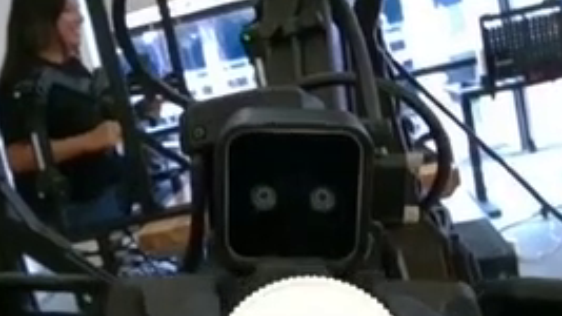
Range to point (x=97, y=196), in meters?
=> 1.90 m
Depth of point (x=512, y=28) from the viewer, in meters?
=> 4.14 m
What's the distance to point (x=342, y=93) from the camera position, in meters?
=> 0.34 m
how far point (x=302, y=302) from point (x=548, y=106)
Answer in meters.
=> 4.83 m
How far from the camera would you say point (x=302, y=302) is, in meters?
=> 0.09 m
Point (x=512, y=28) and point (x=358, y=298): distance, in meters?
=> 4.34 m
